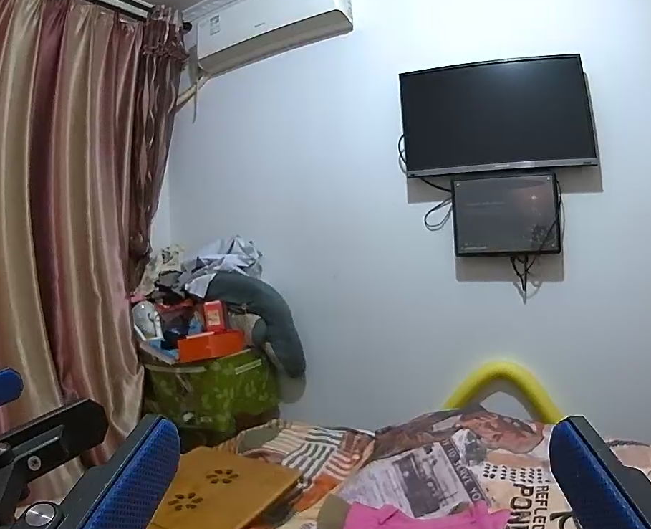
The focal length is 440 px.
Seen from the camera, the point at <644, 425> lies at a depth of 130 cm.
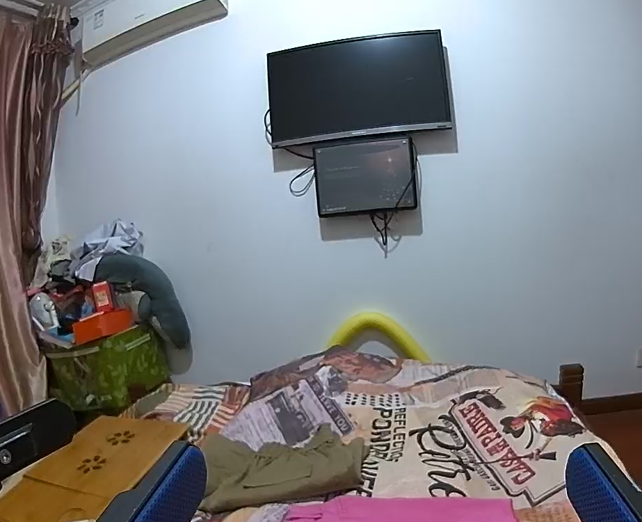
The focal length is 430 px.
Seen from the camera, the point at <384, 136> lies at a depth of 166 cm.
